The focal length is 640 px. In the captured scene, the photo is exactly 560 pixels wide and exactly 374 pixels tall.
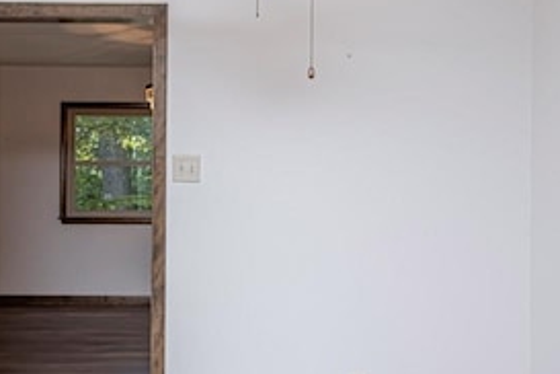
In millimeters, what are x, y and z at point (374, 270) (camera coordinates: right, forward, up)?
(401, 2940, -365)

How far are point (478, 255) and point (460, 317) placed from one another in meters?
0.29

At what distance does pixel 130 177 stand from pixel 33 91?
4.18 feet

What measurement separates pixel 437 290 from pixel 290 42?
1282 mm

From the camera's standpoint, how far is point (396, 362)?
296 centimetres

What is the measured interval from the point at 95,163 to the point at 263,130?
148 inches

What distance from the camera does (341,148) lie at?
9.51 feet

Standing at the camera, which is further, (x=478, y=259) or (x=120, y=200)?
(x=120, y=200)

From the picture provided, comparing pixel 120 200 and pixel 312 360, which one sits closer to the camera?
pixel 312 360

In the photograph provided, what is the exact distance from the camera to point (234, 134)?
282cm

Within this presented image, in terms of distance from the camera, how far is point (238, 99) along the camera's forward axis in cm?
282

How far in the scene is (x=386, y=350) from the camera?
2951 mm

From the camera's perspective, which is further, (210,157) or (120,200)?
(120,200)

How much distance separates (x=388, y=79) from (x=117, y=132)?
12.7 ft

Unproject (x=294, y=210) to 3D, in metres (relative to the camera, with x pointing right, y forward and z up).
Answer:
(0.05, 2.88, -0.10)

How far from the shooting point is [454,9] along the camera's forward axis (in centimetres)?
295

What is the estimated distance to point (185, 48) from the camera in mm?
2778

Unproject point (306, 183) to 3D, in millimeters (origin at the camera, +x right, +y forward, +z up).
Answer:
(104, 2883, 17)

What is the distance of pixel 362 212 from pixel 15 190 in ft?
14.1

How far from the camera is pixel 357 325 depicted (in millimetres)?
2934

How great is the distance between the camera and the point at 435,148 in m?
2.96
